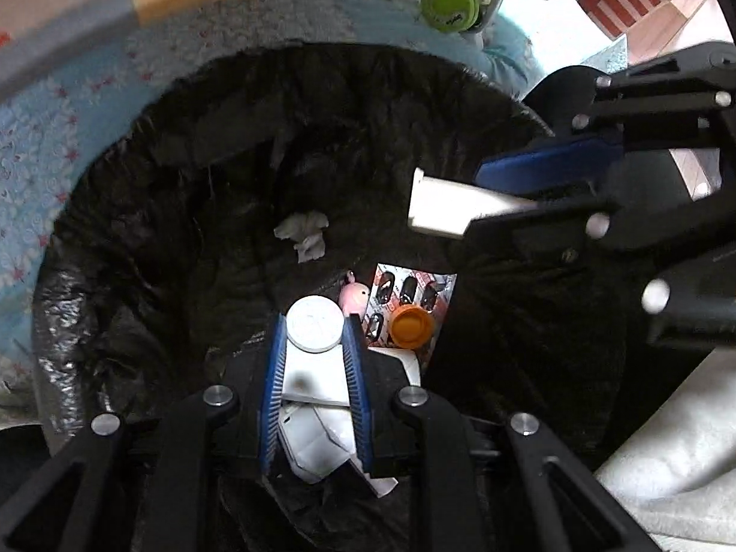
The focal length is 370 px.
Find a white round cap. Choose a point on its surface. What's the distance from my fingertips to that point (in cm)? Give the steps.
Where the fingertips would meet: pixel (313, 331), depth: about 13.1 cm
White round cap: pixel (314, 324), depth: about 12.3 cm
Ahead = object depth - fingertip depth = 12.3 - 13.1 = -0.8 cm
Right of the fingertips: about 0.1 cm
Down from the fingertips: about -0.5 cm
Straight-line distance = sqrt(ahead^2 + right^2 + down^2) = sqrt((-0.8)^2 + 0.1^2 + (-0.5)^2) = 0.9 cm
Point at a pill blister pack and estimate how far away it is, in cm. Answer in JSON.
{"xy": [414, 298], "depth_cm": 24.0}
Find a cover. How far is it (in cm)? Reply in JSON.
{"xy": [446, 210], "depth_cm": 12.5}
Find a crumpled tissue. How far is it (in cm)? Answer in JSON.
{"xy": [303, 234], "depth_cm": 26.0}
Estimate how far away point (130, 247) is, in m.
0.113
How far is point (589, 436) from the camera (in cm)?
11.5
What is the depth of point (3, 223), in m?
0.231
